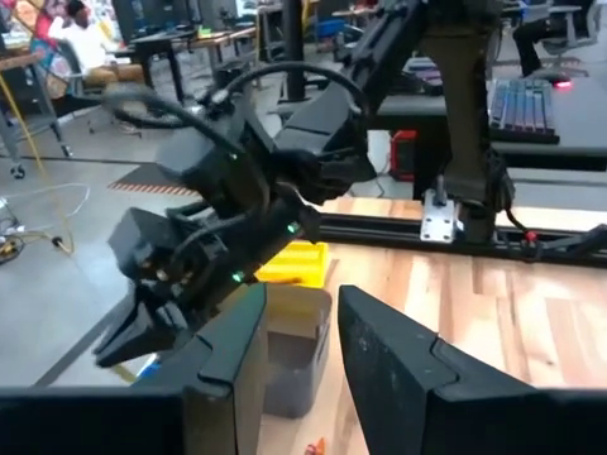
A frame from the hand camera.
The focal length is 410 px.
Query: Depth estimate for point (84, 207), please.
Result: 293 cm
Query: Is it more than 110 cm from the camera to point (447, 105)?
Result: no
Query: Camera-wise, point (10, 192) or point (77, 338), which is closer?
Result: point (77, 338)
Query: what is the distance from camera to point (19, 87) minus the distance to point (197, 236)
Result: 349 cm
Query: I need the actual distance from point (10, 192) to point (77, 338), not the on-screen one.
Result: 231 cm
Query: Tell me how far into the scene point (459, 340) sits, measured from the camera.
Result: 53 cm
Query: What's the as-the-crow-flies distance from point (84, 207) to point (459, 340)?
Result: 304 cm
